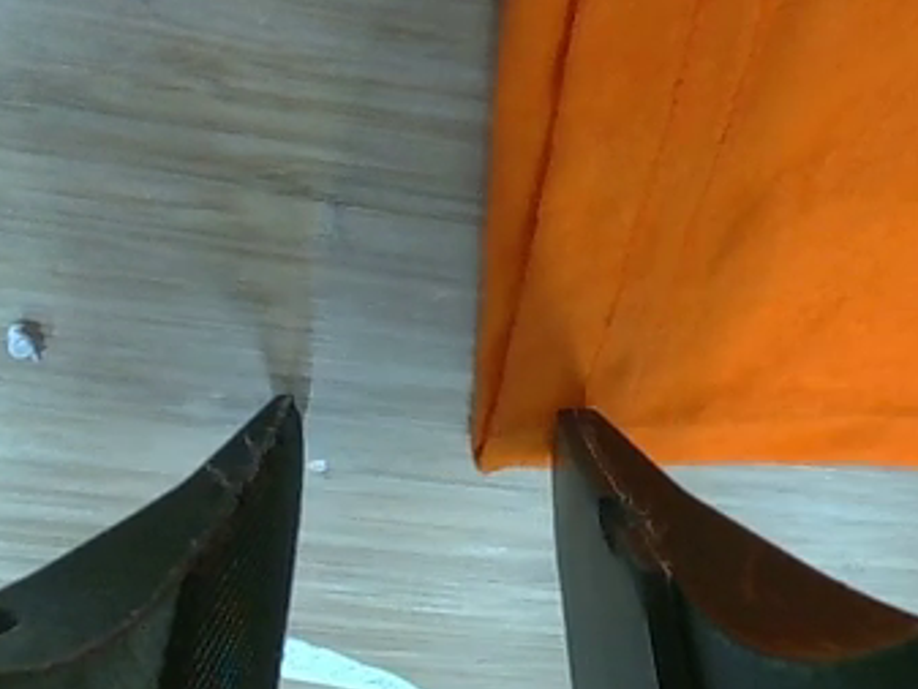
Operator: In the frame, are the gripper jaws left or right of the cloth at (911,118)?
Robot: Left
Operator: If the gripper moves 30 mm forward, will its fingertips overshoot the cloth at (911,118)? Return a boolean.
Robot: True
